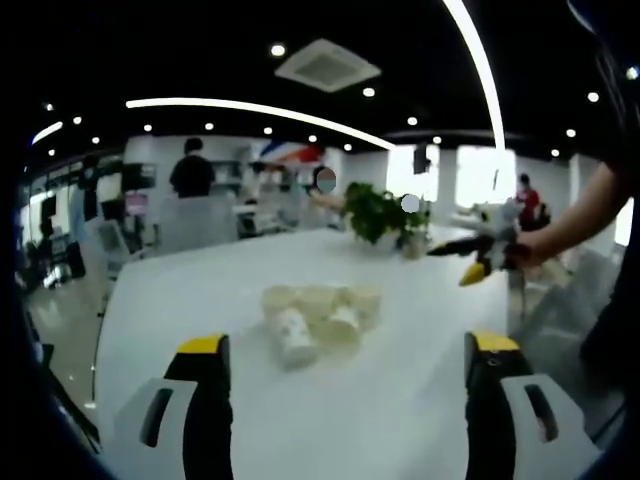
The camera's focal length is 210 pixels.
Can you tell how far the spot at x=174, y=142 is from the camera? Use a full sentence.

From where the picture was taken, the spot at x=174, y=142 is about 3.052 metres away.

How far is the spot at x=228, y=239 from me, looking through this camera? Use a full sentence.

The estimated depth of the spot at x=228, y=239 from the camera is 1.035 metres.

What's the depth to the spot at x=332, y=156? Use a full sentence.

From the viewpoint of this photo, the spot at x=332, y=156 is 5.618 metres away.

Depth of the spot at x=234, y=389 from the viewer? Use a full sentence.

In this image, the depth of the spot at x=234, y=389 is roughly 0.230 metres.

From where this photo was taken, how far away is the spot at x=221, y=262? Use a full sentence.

Along the camera's viewing axis, the spot at x=221, y=262 is 0.737 metres out.

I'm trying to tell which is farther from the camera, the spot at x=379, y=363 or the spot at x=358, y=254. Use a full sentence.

Of the spot at x=379, y=363 and the spot at x=358, y=254, the one with the larger depth is the spot at x=358, y=254.

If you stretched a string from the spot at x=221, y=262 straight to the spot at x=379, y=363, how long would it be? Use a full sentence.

The Euclidean distance from the spot at x=221, y=262 to the spot at x=379, y=363 measures 0.695 metres.

